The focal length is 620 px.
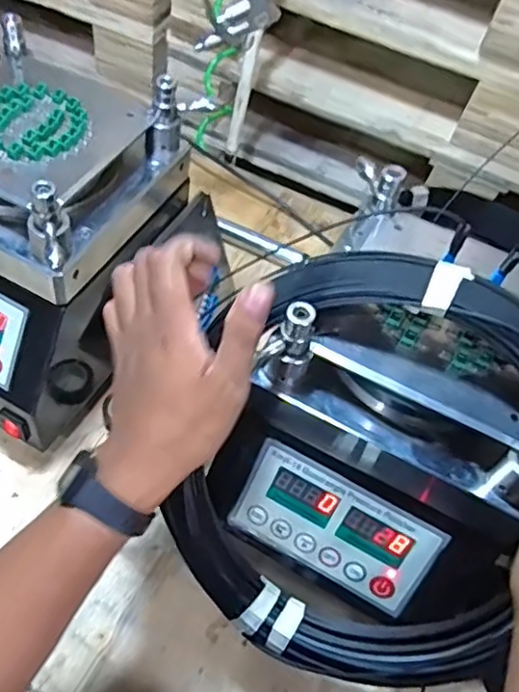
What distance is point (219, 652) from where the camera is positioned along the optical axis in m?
0.559

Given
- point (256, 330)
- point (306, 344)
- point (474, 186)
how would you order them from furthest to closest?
point (474, 186), point (306, 344), point (256, 330)

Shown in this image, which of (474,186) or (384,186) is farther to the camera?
(474,186)

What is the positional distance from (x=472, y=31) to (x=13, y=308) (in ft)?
2.404

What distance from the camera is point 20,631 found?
332 mm

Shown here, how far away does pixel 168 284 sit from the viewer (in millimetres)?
354

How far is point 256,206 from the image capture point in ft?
3.074

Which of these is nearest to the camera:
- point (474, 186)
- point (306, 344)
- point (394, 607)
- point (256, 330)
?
point (256, 330)

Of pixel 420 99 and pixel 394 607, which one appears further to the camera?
pixel 420 99

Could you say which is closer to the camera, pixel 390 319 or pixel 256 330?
pixel 256 330

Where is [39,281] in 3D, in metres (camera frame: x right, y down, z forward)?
(-0.185, -0.053, 0.504)

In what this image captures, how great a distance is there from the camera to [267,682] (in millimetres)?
551

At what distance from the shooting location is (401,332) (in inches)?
18.14

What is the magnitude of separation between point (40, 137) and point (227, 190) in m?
0.435

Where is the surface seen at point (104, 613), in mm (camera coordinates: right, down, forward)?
(-149, 256, 561)

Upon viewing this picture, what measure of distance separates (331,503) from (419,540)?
69 millimetres

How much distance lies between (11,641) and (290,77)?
0.875m

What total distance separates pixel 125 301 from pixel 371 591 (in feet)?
0.993

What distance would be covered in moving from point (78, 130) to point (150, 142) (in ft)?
0.239

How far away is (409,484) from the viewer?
0.572 m

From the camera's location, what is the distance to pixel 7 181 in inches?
20.03

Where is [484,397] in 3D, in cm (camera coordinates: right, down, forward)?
(14.7, 3.6, 43.2)

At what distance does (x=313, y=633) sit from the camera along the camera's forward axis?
472 mm
